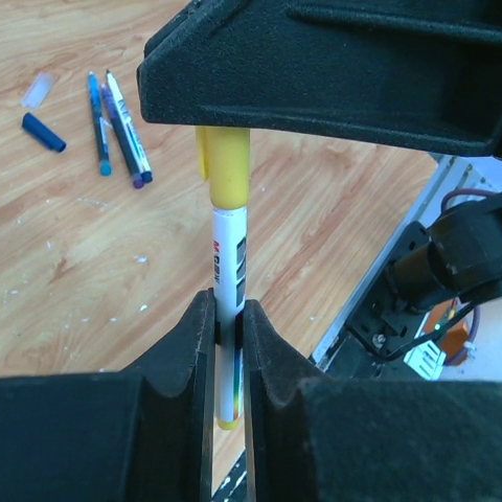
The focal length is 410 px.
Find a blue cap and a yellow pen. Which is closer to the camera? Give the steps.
Blue cap: at (31, 124), depth ≈ 35.1 cm
Yellow pen: at (222, 145), depth ≈ 10.4 cm
Depths: 10.4 < 35.1
Closer to the camera: yellow pen
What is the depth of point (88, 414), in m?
0.034
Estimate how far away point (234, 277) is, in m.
0.125
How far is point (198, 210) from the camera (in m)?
0.397
